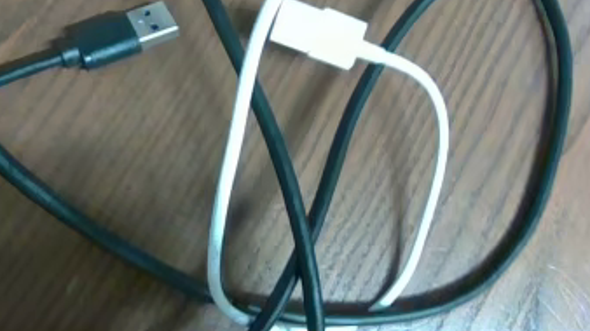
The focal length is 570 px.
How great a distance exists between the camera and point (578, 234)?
20.6cm

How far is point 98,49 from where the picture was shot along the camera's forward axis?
159mm

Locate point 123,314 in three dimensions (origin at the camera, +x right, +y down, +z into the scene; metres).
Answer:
(-0.048, 0.042, 0.152)

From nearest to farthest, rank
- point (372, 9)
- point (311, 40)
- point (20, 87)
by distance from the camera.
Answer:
point (20, 87) < point (311, 40) < point (372, 9)

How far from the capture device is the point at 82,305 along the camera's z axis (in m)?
0.149

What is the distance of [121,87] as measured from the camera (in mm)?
164

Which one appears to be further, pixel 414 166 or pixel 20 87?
pixel 414 166

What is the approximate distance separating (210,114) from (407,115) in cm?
6.6

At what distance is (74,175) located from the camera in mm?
155

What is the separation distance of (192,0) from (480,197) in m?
0.113

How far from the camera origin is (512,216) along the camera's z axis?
199 mm

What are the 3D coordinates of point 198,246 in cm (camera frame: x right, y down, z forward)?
(-2.9, 2.4, 16.3)

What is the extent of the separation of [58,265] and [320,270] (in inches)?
3.01

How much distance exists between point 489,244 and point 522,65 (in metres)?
0.066

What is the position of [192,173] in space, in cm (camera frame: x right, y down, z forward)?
(-3.1, 0.2, 16.7)

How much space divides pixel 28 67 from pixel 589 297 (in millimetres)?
193

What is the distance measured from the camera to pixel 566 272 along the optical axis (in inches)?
7.92

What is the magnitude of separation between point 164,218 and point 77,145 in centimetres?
3.3

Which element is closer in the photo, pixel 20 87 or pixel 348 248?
pixel 20 87

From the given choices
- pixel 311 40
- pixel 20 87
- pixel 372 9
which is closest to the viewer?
pixel 20 87

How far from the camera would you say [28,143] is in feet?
0.501

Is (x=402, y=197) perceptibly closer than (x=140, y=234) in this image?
No

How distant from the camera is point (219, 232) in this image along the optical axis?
15.9cm
